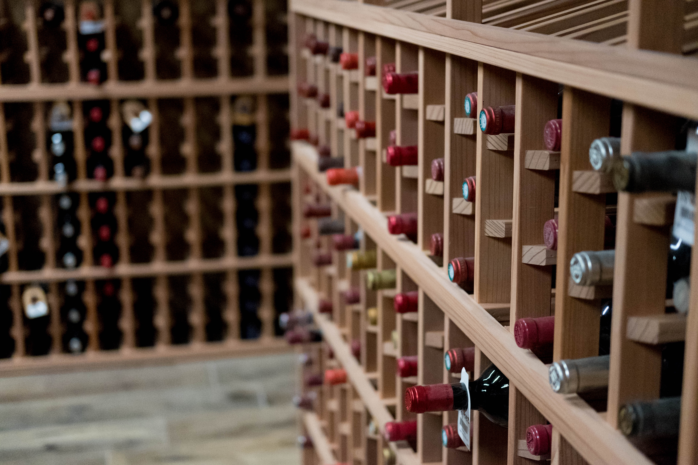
- is the silver foil bottle capsule at (579, 374) thinner than 0.069 meters across
(Y/N)
- Y
- How wide must the gripper open to fit around the maroon foil capsule at (428, 398)? Use meters.
- About 0.03 meters
- The maroon foil capsule at (428, 398): how long? Use meters.
- About 0.06 meters
- How long is the white price tag at (465, 414), as best you can tell? Use meters.
- About 0.09 meters
